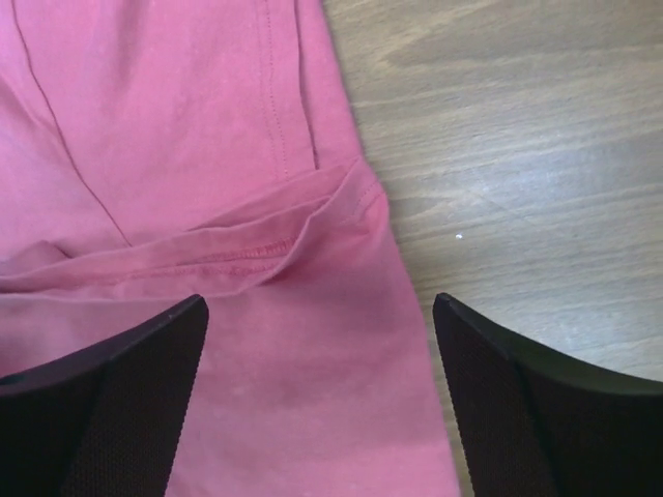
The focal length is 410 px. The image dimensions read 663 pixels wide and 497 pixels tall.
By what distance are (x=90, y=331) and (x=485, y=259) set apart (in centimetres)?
21.4

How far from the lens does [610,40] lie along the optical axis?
0.18m

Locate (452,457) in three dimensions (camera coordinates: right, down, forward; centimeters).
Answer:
(6.1, 10.8, 21.0)

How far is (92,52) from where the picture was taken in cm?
22.1

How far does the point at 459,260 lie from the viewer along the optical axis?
7.94 inches

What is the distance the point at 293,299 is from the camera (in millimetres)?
208

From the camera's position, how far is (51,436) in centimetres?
6.9

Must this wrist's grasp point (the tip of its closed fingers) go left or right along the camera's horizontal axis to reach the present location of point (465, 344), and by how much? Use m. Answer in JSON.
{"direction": "right", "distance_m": 0.043}

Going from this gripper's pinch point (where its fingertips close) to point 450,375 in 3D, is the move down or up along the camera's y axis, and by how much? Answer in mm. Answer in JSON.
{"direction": "down", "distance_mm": 21}

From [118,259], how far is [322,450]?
5.87 inches

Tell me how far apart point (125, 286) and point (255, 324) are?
74 millimetres

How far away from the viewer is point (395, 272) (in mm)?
203

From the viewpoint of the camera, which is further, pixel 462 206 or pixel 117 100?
pixel 117 100

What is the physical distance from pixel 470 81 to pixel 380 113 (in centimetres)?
4.5

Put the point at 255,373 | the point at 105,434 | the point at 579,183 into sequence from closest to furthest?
the point at 105,434 < the point at 579,183 < the point at 255,373

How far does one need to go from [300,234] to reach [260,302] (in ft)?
0.14

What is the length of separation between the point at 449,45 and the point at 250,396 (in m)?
0.20

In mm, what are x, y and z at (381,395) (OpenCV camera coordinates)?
(24, 74, 209)

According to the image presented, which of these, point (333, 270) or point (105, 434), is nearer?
point (105, 434)

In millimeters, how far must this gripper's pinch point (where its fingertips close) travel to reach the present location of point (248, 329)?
78

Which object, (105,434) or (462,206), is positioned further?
(462,206)

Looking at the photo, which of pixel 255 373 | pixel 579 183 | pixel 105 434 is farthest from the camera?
pixel 255 373

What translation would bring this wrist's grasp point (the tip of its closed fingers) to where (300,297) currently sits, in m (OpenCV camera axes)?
(-0.011, 0.004, 0.059)

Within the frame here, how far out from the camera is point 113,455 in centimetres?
8.7

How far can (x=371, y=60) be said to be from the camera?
199 mm

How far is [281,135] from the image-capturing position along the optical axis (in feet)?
0.69

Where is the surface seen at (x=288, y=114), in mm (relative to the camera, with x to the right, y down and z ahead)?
(-23, -69, 207)
